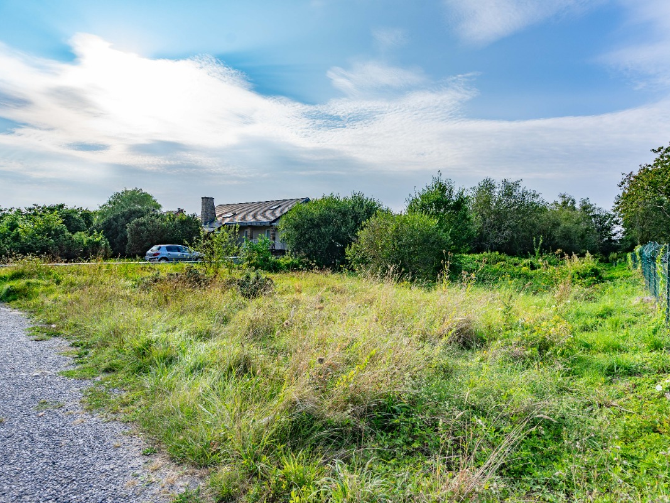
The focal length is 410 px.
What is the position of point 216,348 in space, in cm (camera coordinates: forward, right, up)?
(500, -143, -117)

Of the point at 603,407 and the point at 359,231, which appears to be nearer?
the point at 603,407

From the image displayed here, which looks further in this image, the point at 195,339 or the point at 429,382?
the point at 195,339

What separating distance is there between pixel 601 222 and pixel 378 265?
36.1 metres

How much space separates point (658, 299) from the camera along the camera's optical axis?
726 centimetres

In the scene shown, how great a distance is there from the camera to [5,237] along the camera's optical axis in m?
20.0

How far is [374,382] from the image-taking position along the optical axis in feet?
12.3

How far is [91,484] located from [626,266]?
20.4 meters

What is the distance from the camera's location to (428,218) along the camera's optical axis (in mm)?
16832

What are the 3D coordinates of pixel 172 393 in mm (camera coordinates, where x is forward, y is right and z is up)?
(4033, -1580, -1379)

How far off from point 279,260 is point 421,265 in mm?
7266

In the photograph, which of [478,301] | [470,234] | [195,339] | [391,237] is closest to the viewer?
[195,339]

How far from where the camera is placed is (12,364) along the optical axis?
5.47 metres

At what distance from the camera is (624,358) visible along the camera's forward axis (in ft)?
17.1

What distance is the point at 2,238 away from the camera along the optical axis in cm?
2000

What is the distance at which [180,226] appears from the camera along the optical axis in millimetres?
29917

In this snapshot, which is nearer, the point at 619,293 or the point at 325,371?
the point at 325,371

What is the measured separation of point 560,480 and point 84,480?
3.32 m

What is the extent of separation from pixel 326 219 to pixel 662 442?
17389 mm

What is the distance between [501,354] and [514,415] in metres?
1.61

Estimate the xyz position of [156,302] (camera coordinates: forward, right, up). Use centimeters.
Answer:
(795, -341, -97)

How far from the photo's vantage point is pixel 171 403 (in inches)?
149

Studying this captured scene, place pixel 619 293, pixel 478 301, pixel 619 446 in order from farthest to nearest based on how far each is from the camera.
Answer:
pixel 619 293 → pixel 478 301 → pixel 619 446
